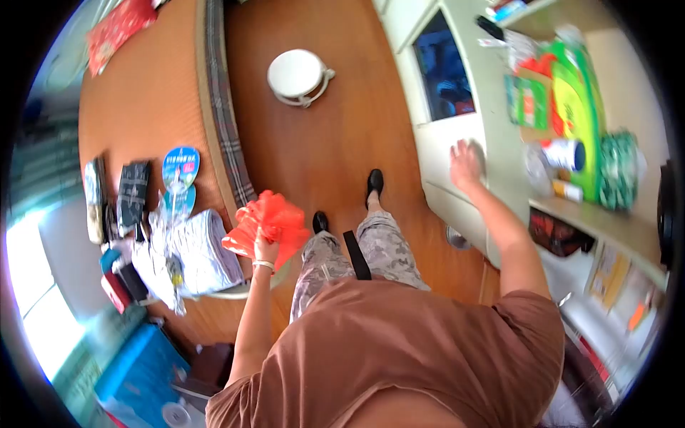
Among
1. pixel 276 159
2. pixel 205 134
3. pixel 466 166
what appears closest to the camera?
pixel 466 166

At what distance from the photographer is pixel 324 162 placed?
3.862 feet

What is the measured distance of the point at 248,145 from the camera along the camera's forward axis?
4.113 feet

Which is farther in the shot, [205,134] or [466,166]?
[205,134]

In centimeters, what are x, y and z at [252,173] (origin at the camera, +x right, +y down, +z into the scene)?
(-58.0, -26.9, 130.3)

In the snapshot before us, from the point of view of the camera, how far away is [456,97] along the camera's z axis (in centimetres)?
79.9

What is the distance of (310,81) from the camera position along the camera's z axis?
2.852 ft

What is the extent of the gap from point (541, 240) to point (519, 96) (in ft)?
1.541

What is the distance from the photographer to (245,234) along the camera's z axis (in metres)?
0.591

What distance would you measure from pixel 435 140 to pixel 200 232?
3.366ft

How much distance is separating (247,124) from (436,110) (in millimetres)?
1097

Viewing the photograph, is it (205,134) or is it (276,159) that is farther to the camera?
(276,159)

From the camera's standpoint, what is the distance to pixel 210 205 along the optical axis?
755 mm

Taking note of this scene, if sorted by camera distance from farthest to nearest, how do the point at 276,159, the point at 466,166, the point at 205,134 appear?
the point at 276,159, the point at 205,134, the point at 466,166

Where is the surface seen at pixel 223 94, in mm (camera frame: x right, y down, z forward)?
(-584, -591, 825)

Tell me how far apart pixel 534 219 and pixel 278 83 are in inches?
47.51

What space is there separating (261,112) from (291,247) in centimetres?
95.7

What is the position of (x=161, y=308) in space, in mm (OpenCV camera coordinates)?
(-1966, 1006, 1584)

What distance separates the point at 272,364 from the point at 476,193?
1.648 feet

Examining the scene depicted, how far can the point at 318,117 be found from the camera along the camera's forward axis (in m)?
1.110

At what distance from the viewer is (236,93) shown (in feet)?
3.797

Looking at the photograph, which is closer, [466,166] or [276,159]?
[466,166]

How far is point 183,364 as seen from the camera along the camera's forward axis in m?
1.574
